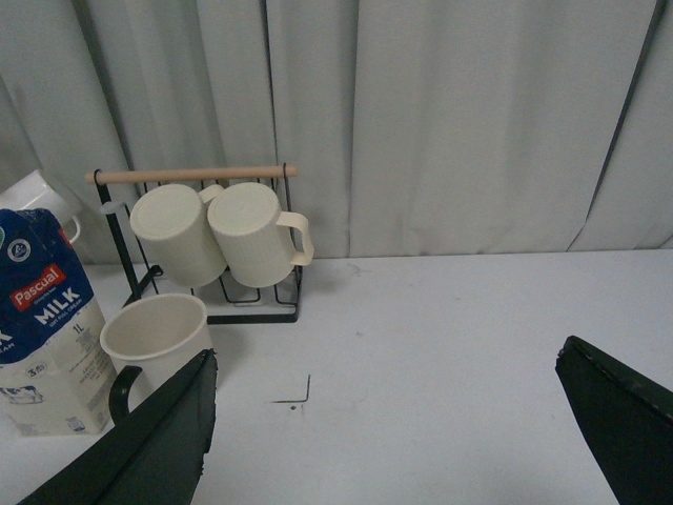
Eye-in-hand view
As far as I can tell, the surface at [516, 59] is 0.48 metres from the camera.
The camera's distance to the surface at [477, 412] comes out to 0.40 metres.
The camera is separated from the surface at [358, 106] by 0.50 metres.
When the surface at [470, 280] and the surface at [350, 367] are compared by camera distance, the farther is the surface at [470, 280].
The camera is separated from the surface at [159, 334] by 0.44 metres.
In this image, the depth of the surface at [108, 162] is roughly 0.54 metres.
